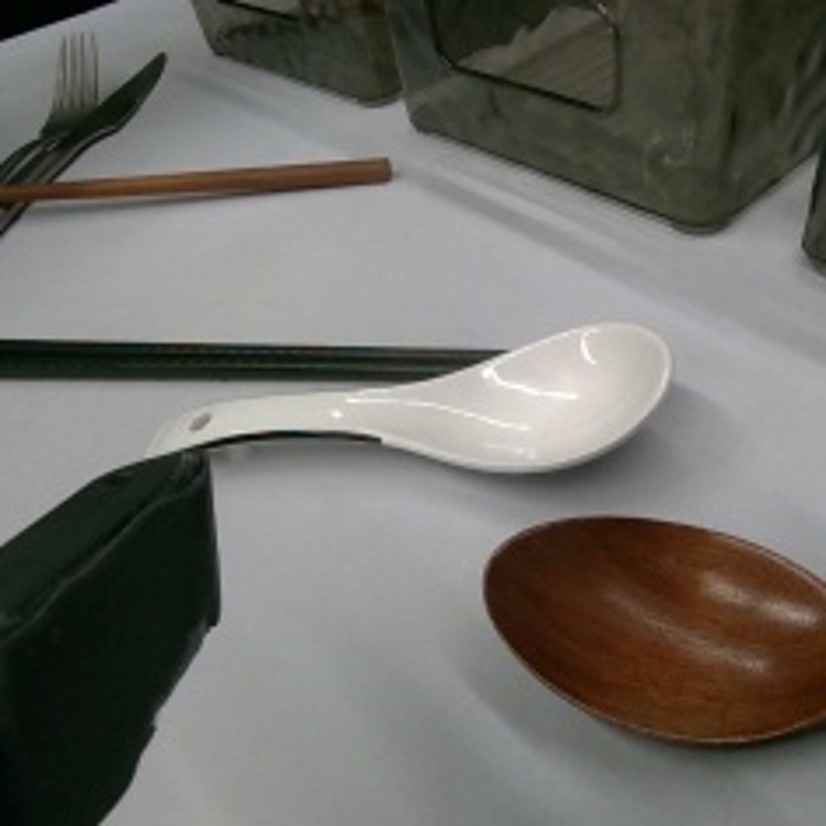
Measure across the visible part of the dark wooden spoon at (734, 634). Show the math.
Real size ≈ 3.6 cm
Edge pixels: (713, 743), (753, 544)
Size in pixels = √((753 - 713)² + (743 - 544)²) = 203 px
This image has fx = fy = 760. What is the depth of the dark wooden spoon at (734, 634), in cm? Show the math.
Depth = focal length × real size / size in pixels = 760 × 3.6 / 203 = 13.5 cm
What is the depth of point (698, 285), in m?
0.215
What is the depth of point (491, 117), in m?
0.269
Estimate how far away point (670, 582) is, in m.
0.140
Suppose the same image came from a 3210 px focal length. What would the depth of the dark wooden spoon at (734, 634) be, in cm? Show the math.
Depth = focal length × real size / size in pixels = 3210 × 3.6 / 203 = 56.9 cm
